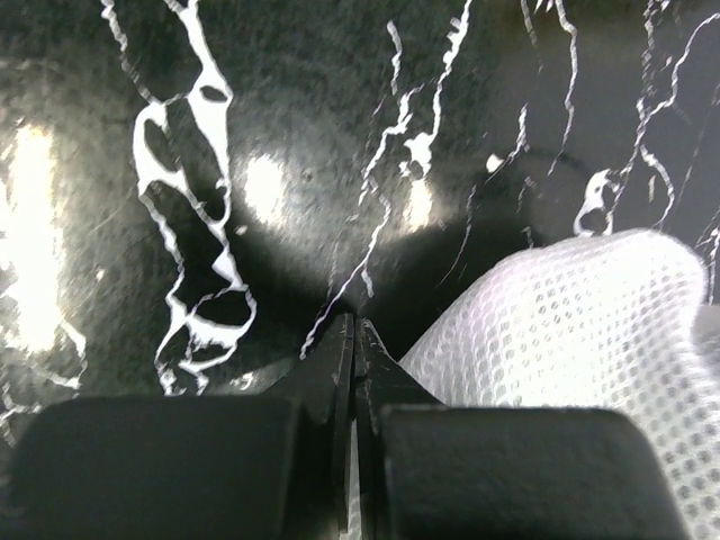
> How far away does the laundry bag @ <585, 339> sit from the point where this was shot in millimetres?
133 mm
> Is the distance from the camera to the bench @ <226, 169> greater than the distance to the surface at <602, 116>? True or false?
false
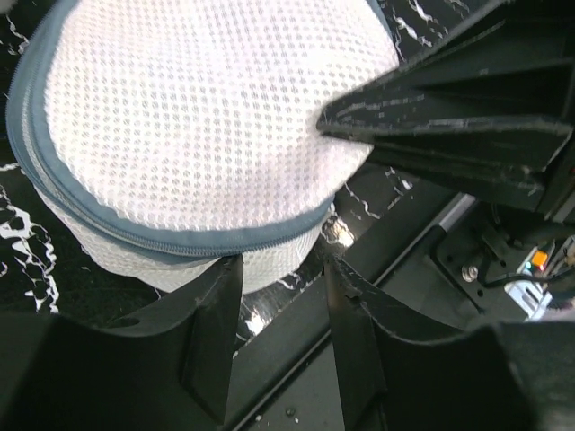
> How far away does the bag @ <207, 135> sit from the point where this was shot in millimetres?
142 mm
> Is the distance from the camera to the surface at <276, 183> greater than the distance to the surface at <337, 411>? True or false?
false
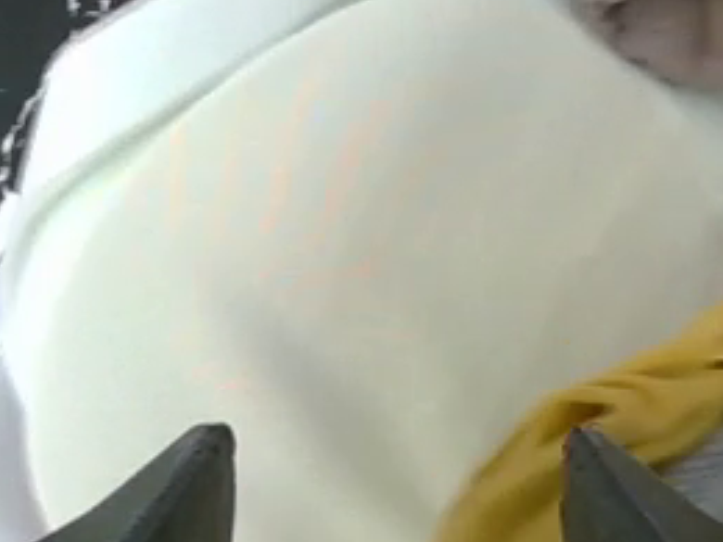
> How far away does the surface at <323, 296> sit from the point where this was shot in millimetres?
193 mm
